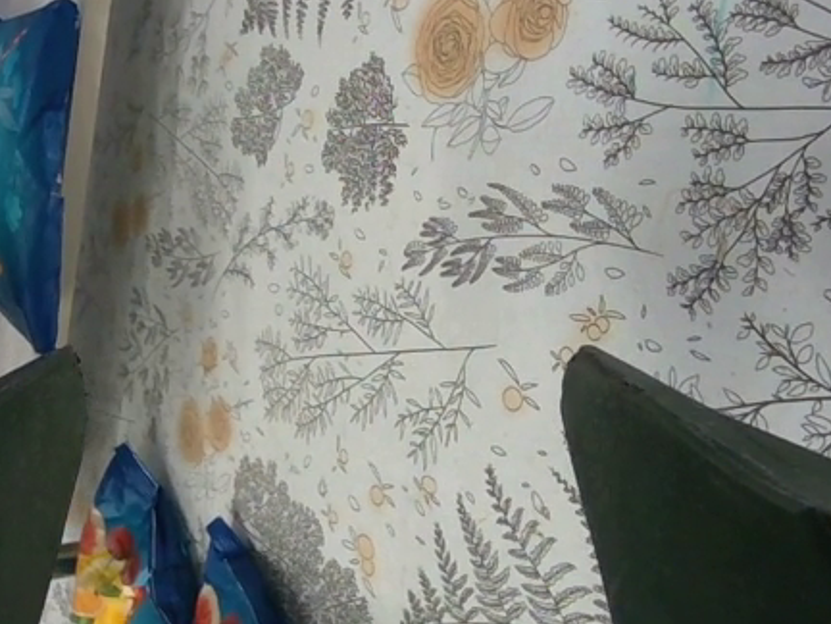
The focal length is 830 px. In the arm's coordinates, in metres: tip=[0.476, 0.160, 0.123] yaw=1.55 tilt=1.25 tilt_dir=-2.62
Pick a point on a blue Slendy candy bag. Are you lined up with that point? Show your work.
Blue Slendy candy bag: at (135, 572)
Spot straight below the gripper: (714, 348)
Gap right in the picture ~ -0.348 m
Gap up in the picture ~ -0.136 m
Picture right, in the arm's axes = (cos(yaw), sin(yaw)) = (cos(1.55), sin(1.55)) = (0.021, 1.000)
Picture up, in the arm's axes = (-sin(yaw), cos(yaw)) = (-1.000, 0.021)
Move = gap right * picture right + gap up * picture up = -0.348 * (0.021, 1.000) + (-0.136) * (-1.000, 0.021) = (0.129, -0.351) m
Target = tip + move = (0.476, 0.160) + (0.129, -0.351) = (0.605, -0.191) m
Distance to move = sqrt(0.129**2 + (-0.351)**2) = 0.374 m
Lined up (within 0.02 m)? 0.374 >= 0.02, so no
